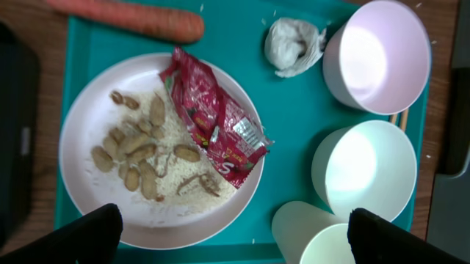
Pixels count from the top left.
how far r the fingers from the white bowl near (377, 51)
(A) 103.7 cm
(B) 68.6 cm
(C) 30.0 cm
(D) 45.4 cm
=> C
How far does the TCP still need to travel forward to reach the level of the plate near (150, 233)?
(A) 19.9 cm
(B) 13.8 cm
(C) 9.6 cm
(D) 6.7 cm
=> C
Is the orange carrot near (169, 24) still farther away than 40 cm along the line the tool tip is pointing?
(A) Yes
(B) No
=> B
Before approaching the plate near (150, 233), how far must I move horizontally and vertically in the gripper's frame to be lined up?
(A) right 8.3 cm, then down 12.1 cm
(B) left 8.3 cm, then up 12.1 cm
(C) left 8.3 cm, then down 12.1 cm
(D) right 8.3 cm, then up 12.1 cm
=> C
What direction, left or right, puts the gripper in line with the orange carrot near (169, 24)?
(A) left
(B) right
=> A
